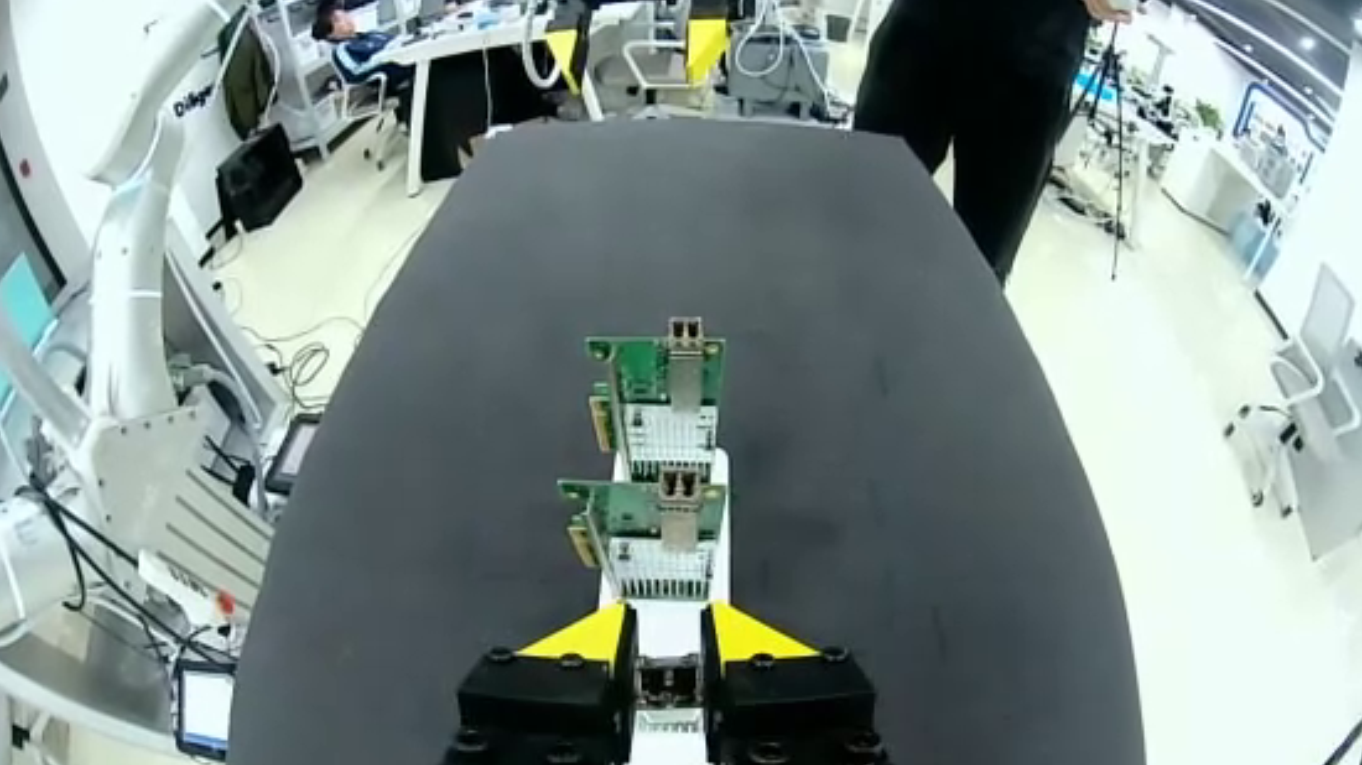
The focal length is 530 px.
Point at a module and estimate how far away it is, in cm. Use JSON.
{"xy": [657, 404], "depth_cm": 27.0}
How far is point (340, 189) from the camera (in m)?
2.268
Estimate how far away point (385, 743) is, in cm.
24.5
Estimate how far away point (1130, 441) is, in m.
1.300
